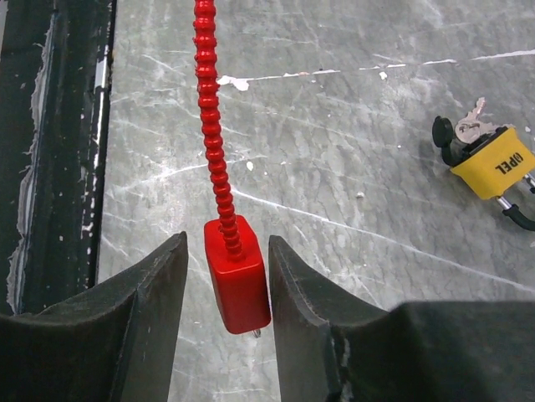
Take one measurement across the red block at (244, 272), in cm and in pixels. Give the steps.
True size ≈ 1.7 cm
Endpoints: (212, 280), (264, 268)
Size in pixels = √((264 - 212)² + (280 - 268)²) = 53 px
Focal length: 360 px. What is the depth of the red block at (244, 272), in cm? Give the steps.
Depth = focal length × true size / size in pixels = 360 × 1.7 / 53 = 11.5 cm
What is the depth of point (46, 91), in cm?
36.1
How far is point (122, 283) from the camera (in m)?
0.094
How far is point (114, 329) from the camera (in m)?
0.065
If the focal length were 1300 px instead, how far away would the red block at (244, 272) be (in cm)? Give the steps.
Depth = focal length × true size / size in pixels = 1300 × 1.7 / 53 = 41.7 cm
